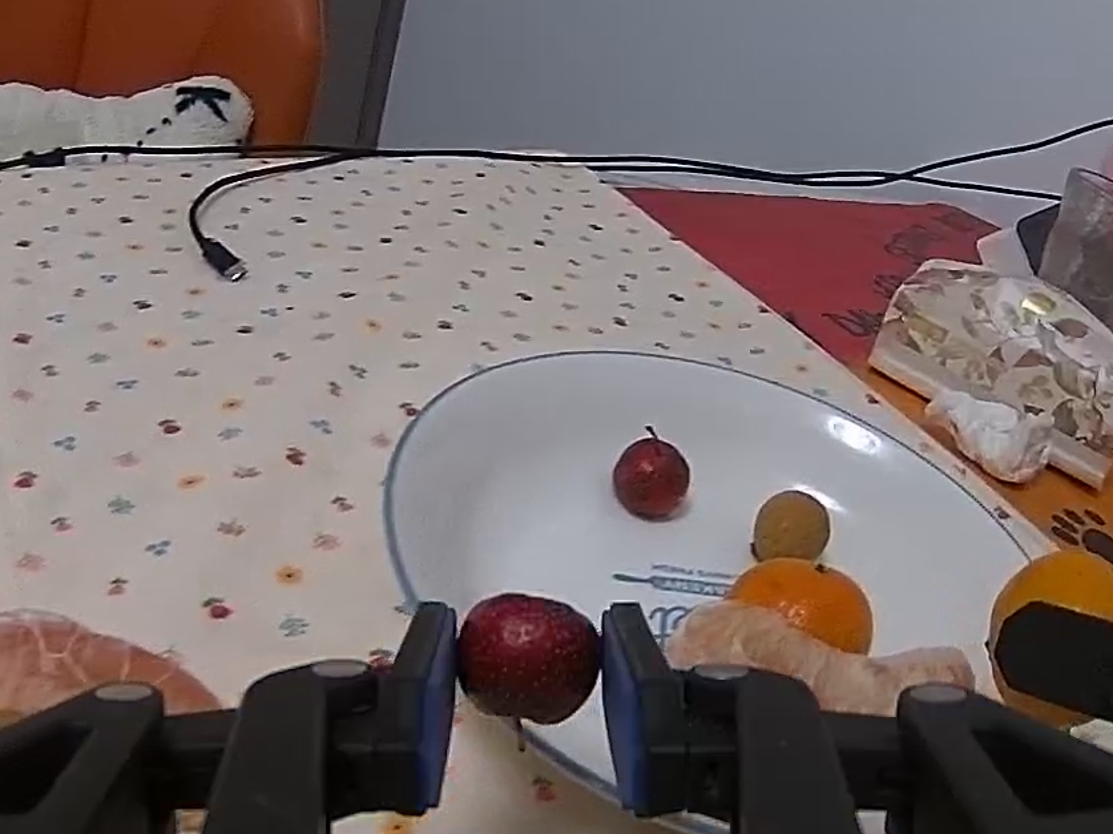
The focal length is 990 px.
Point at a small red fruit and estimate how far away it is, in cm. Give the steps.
Position in the image: (528, 656)
Edges: (515, 720), (538, 597)
Size in the image = √((538 - 515)² + (720 - 597)²) = 125 px
Physical size ≈ 1.9 cm
Distance from the camera = focal length × physical size / size in the image = 990 × 1.9 / 125 = 15.0 cm
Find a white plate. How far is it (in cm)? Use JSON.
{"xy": [466, 434], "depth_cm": 29.9}
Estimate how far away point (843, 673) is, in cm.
23.6
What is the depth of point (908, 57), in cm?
96.0
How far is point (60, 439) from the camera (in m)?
0.295
